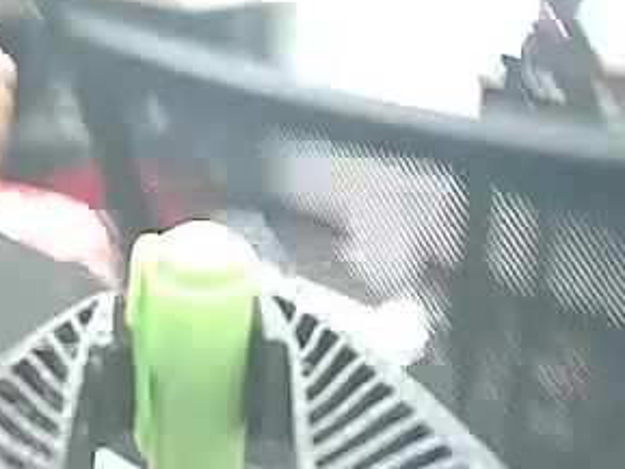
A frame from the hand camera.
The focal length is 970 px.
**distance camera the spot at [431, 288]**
59.6 centimeters

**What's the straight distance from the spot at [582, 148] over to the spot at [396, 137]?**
9.8 centimeters

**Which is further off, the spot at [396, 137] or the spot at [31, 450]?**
the spot at [396, 137]

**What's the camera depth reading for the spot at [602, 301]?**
54.2 centimeters

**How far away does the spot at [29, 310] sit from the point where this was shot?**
67.6 centimeters

